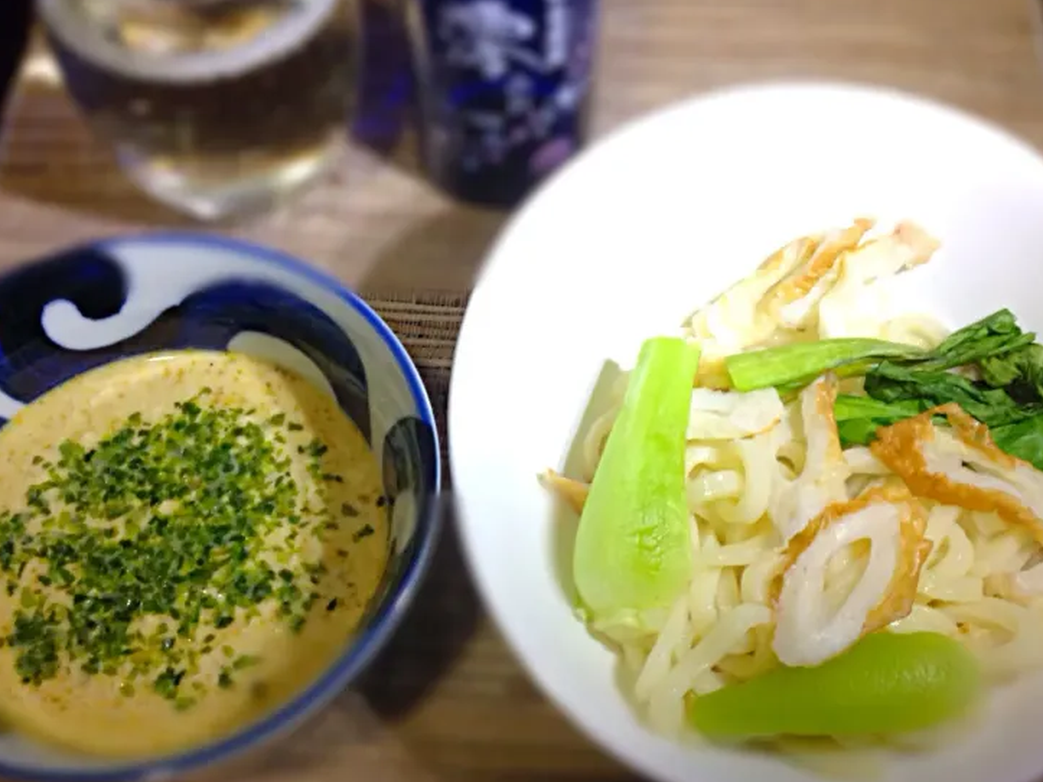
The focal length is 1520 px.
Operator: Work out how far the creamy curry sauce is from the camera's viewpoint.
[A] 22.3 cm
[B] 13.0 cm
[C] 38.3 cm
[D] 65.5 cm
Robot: [C]
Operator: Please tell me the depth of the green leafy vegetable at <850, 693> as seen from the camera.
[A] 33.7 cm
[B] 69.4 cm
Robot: [A]
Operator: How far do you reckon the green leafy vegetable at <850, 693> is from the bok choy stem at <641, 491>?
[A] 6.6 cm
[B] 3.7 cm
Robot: [A]
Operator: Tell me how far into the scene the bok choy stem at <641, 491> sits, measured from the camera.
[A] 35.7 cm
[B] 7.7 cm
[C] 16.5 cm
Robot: [A]
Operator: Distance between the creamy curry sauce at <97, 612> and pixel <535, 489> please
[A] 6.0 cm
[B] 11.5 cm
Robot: [B]
